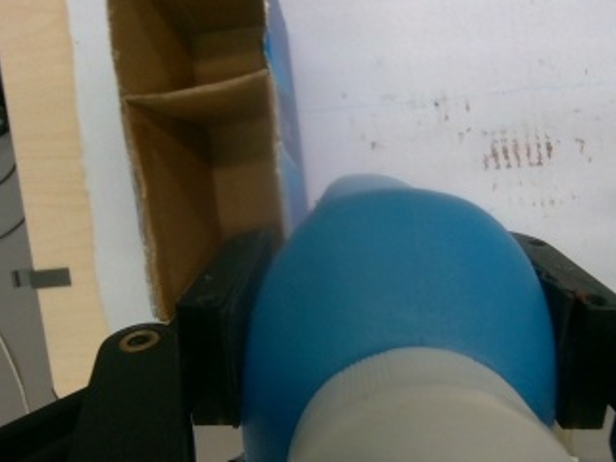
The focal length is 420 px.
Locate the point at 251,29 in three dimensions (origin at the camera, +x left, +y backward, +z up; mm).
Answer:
(56, -421, 200)

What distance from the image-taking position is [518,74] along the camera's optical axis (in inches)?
15.95

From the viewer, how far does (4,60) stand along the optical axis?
1.548 feet

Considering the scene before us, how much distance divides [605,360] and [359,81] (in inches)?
15.39

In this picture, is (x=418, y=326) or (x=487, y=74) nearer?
(x=418, y=326)

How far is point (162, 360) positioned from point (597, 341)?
7.3cm

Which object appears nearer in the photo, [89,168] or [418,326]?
[418,326]

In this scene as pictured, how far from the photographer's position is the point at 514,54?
0.40m

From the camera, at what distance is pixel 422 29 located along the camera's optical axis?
409mm

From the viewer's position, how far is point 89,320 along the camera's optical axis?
492 mm

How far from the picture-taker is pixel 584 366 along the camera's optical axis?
0.228 feet

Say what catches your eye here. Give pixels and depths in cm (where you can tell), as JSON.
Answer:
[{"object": "white cap", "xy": [424, 412]}, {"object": "blue plastic bottle", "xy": [395, 297], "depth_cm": 6.4}]

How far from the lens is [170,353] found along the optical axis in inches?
2.67

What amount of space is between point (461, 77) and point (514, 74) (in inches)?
2.16

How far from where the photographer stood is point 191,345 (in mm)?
75

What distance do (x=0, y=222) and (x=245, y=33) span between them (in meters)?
1.13

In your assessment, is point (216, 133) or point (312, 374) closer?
point (312, 374)

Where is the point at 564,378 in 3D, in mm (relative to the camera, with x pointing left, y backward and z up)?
(-46, -71, -26)
